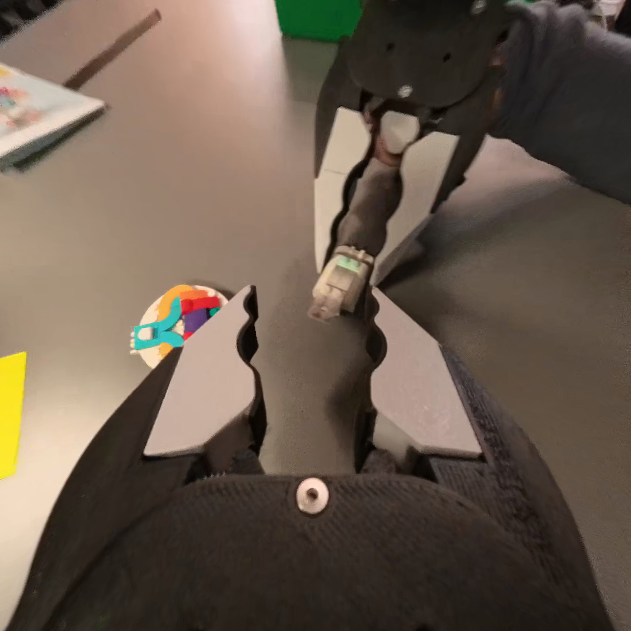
Query: what depth is the yellow paper square at (x=10, y=410) at
[centimeters]
Result: 16.7 cm.
Query: i need the depth for the spot at (x=194, y=72)
[centimeters]
Result: 32.2 cm.
Query: Give me the direct distance from the flat printed booklet at (x=37, y=109) to the yellow paper square at (x=10, y=410). [centimeters]
Result: 31.3 cm.
Query: Say which is more distant from the camera: the flat printed booklet at (x=37, y=109) or the dark ruler-like strip at (x=112, y=51).
Result: The dark ruler-like strip.
Query: I'd like the distance from the camera to the spot at (x=236, y=452). [centimeters]
Result: 6.8 cm.
